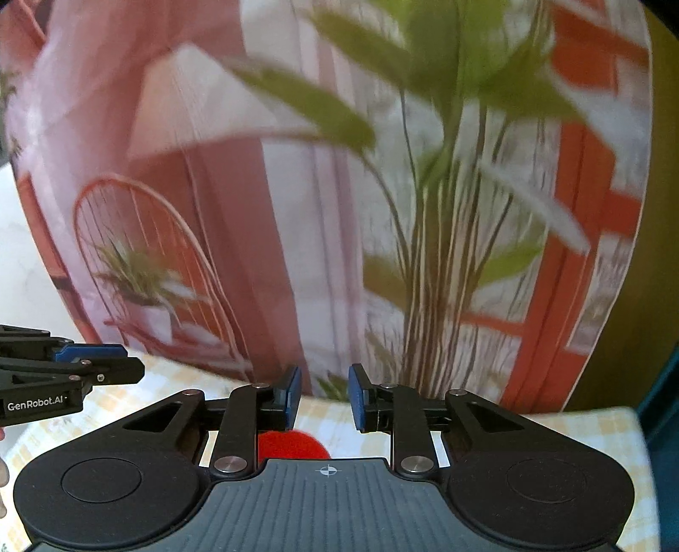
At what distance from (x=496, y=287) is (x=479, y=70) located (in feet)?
0.700

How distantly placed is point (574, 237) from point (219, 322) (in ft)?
1.662

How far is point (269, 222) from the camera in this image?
35.2 centimetres

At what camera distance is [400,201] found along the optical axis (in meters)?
0.289

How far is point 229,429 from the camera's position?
69 millimetres

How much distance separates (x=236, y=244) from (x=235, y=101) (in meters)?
0.178

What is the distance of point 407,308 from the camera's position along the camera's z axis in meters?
0.355

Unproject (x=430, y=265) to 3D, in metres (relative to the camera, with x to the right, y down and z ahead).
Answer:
(0.107, -0.032, 0.312)

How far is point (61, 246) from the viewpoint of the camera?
1.891 ft

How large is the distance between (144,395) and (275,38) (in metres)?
0.513

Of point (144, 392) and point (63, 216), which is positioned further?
point (63, 216)

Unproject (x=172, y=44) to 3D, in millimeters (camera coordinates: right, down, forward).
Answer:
(-176, -290, 245)

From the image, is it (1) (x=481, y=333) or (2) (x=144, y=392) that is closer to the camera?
(1) (x=481, y=333)

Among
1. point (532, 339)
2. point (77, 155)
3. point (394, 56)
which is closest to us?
point (394, 56)

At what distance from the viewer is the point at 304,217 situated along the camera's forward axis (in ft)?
1.095

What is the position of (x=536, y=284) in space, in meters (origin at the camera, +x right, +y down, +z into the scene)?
(0.218, -0.013, 0.276)

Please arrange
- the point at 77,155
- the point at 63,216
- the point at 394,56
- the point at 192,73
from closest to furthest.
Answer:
the point at 394,56 → the point at 192,73 → the point at 77,155 → the point at 63,216

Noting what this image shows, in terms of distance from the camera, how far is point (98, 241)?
498 millimetres

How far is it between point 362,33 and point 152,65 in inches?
10.17

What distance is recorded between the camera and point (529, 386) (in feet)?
1.115

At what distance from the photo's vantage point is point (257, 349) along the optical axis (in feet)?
1.671

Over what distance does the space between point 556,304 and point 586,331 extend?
0.065 metres

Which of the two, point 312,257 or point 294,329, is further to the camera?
point 294,329
